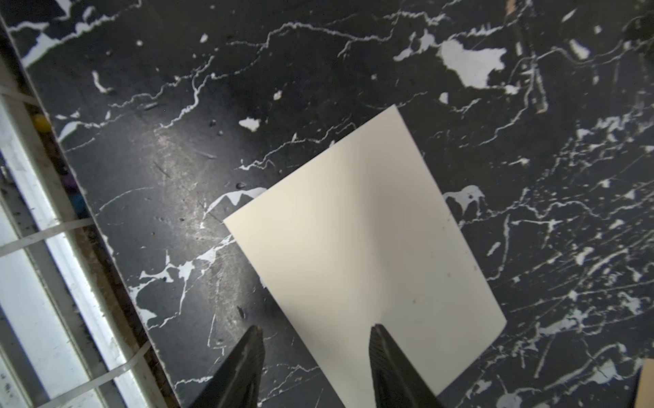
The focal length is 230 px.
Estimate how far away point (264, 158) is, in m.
0.120
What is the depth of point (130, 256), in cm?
11.3
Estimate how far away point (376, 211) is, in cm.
12.8
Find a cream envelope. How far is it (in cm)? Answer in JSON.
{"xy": [351, 240], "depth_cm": 12.7}
